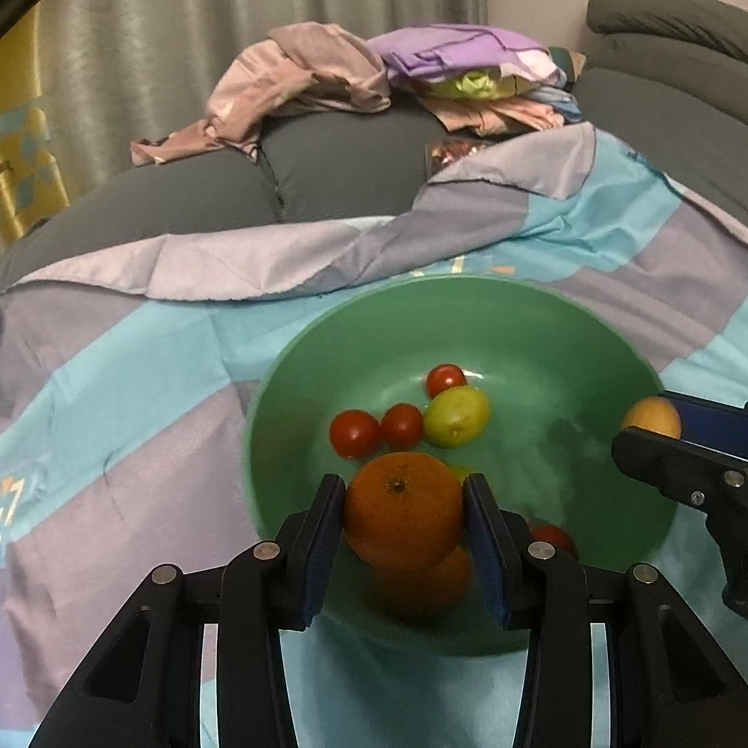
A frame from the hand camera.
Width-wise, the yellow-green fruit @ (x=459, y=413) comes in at 0.041 m.
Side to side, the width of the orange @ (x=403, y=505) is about 0.037 m.
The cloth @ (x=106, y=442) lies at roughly 0.242 m from the camera.
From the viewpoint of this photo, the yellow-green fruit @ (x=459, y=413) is 0.207 m away.
